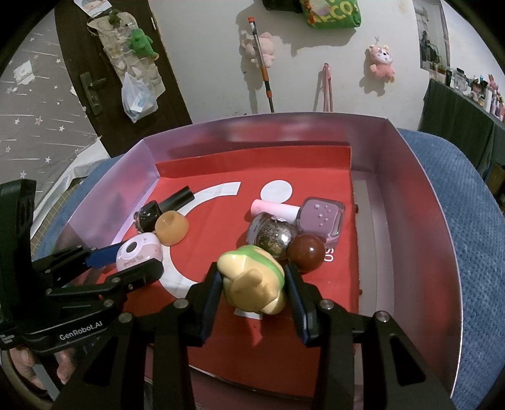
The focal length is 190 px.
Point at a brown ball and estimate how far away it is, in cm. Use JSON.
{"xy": [306, 252], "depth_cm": 12.1}
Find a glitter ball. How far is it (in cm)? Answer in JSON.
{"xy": [273, 237], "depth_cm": 13.2}
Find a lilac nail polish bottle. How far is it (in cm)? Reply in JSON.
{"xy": [319, 219], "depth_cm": 13.6}
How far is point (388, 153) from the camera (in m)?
0.138
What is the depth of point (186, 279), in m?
0.151
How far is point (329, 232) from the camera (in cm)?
12.9
